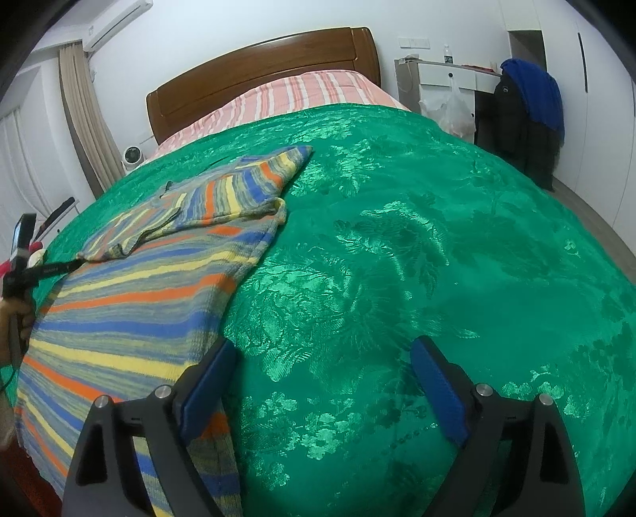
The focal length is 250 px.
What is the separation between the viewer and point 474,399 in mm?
61

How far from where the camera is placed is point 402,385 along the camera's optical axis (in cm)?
9.3

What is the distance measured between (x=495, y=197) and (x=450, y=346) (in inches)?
6.26

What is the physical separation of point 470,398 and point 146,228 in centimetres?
36.3

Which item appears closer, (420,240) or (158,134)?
(420,240)

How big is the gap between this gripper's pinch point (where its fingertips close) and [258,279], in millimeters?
59

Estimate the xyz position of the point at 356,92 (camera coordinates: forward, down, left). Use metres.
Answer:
(1.138, -1.060, -0.207)

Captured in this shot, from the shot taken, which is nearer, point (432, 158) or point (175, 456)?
point (175, 456)

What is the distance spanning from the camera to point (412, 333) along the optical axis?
11.0 centimetres

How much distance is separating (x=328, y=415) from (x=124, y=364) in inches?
5.38

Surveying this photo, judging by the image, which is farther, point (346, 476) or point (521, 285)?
point (521, 285)

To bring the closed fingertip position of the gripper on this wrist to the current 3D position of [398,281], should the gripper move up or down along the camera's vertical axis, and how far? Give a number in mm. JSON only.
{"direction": "up", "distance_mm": 32}

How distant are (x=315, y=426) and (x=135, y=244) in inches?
11.49

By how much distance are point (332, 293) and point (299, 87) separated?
5.211 ft

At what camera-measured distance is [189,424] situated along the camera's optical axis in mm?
57

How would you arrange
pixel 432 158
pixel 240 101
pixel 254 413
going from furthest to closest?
pixel 240 101, pixel 432 158, pixel 254 413

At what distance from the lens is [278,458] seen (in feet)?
0.256

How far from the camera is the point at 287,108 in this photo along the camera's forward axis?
3.795 feet

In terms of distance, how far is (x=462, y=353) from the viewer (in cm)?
9.5

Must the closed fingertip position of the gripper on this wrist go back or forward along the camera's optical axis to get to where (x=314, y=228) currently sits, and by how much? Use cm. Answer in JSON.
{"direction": "forward", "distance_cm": 6.0}

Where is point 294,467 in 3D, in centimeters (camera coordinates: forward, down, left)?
(7.4, 7.6, 1.0)

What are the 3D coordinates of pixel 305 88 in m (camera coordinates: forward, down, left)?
(1.191, -1.141, 0.095)

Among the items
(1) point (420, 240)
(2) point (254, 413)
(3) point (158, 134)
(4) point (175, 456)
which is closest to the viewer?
(4) point (175, 456)

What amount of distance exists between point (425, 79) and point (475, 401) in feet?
5.738

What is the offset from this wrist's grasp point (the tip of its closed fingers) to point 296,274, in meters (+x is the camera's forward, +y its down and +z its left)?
(0.025, -0.037, 0.016)

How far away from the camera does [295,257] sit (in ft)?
0.546

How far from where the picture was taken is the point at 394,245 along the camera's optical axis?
15.6 centimetres
